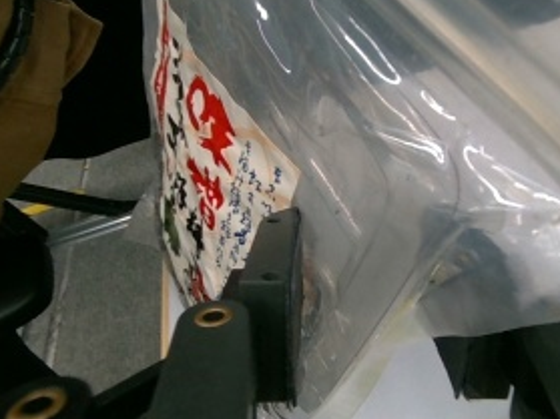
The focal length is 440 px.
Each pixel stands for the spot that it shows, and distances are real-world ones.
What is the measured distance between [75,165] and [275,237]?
1746 mm

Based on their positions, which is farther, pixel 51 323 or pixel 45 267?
pixel 51 323

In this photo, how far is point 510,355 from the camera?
0.233 ft

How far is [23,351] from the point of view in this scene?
1.302 ft

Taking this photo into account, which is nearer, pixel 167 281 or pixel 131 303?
pixel 167 281

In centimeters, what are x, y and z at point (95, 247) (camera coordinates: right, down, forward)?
(-54.8, 11.5, 136.7)

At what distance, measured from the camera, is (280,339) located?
7.7 cm

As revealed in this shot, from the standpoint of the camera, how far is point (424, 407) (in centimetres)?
21.0

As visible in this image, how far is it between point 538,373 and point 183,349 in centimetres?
5.2

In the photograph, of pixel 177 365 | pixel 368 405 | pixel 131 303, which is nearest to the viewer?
pixel 177 365

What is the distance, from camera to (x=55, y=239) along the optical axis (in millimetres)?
1453

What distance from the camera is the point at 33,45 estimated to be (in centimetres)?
26.7

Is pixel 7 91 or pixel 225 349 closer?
pixel 225 349

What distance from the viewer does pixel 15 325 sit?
1.104 feet

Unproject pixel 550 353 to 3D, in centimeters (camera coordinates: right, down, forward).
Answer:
(4.0, 2.1, 6.0)

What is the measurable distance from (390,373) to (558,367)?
180 mm

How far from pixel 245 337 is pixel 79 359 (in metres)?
1.248

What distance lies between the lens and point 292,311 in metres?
0.081

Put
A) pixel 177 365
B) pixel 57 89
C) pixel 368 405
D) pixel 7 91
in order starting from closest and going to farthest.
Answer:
pixel 177 365 → pixel 368 405 → pixel 7 91 → pixel 57 89

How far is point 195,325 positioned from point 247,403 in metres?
0.019

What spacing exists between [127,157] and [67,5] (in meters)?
1.386

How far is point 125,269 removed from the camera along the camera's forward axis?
1277 mm

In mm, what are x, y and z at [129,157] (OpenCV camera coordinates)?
(-523, -183, 1595)
